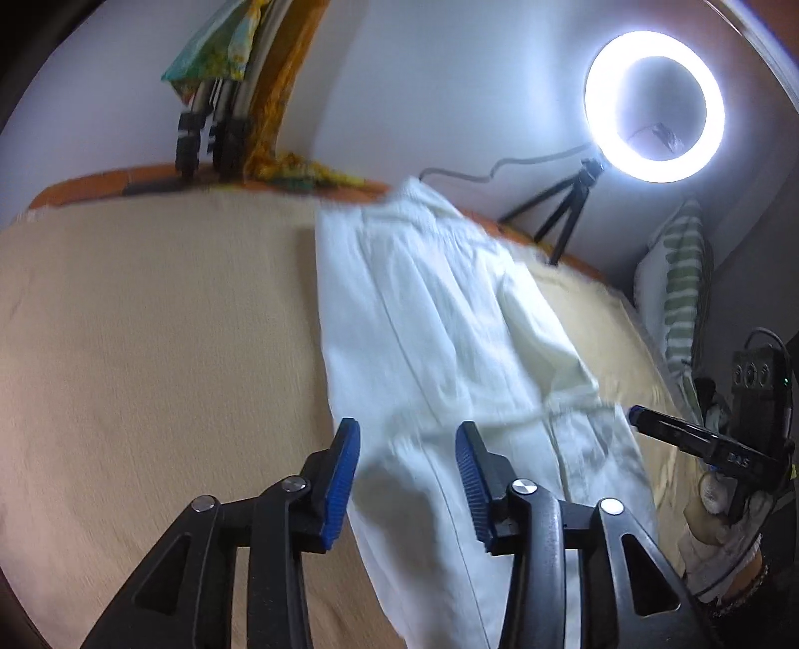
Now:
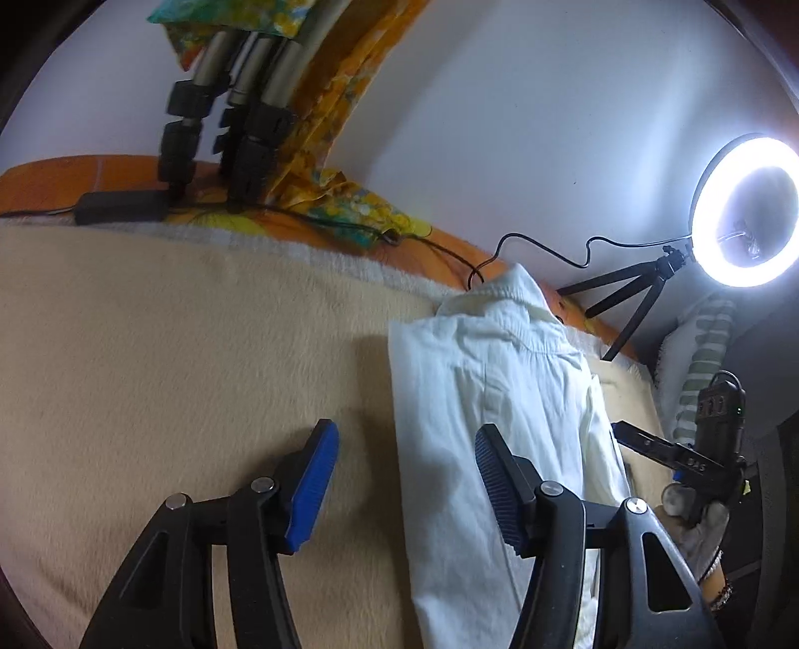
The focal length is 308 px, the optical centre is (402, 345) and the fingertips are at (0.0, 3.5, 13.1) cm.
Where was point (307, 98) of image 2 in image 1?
[258, 109]
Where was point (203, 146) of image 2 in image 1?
[201, 149]
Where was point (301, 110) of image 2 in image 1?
[256, 117]
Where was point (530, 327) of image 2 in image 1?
[435, 220]
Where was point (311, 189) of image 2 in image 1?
[272, 165]
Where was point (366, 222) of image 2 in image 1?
[309, 176]
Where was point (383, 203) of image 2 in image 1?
[324, 167]
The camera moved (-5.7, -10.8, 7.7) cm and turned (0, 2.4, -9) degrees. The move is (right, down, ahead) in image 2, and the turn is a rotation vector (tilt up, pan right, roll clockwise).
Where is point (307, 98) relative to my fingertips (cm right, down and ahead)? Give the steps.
In image 1: (258, 109)
Lens distortion: too large to triangulate
Estimated depth ≈ 11.8 cm
Right of the camera ≈ -5.0 cm
Down from the camera ≈ -13.2 cm
Offset = (right, down, depth) − fingertips = (-5.0, -13.2, 11.8) − (0.0, 3.5, 13.1) = (-5.0, -16.7, -1.3) cm
Would the fingertips close on that exact spot? no
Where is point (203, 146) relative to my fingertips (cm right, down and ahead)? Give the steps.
In image 1: (201, 149)
Lens distortion: too large to triangulate
Estimated depth ≈ 13.6 cm
Right of the camera ≈ -12.9 cm
Down from the camera ≈ -12.9 cm
Offset = (right, down, depth) − fingertips = (-12.9, -12.9, 13.6) − (0.0, 3.5, 13.1) = (-12.9, -16.4, 0.5) cm
Would the fingertips close on that exact spot? no
